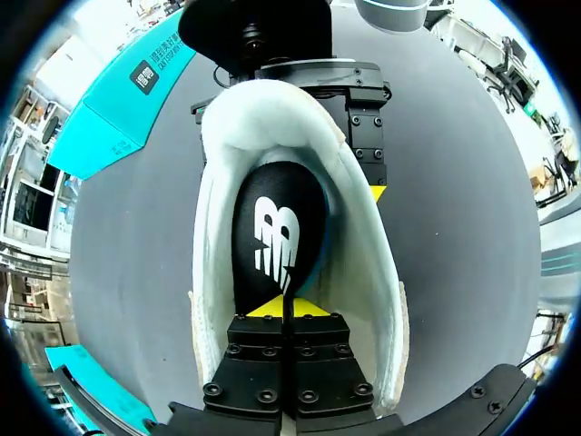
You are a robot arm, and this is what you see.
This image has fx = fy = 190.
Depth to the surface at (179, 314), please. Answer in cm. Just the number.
15.7
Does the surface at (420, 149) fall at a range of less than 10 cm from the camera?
No.
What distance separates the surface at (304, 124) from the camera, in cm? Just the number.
6.8
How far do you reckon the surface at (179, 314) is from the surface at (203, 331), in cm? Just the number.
12.3
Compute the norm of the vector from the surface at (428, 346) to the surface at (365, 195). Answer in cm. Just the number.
16.6
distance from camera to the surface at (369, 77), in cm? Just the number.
7.9
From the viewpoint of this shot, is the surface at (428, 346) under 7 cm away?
No.
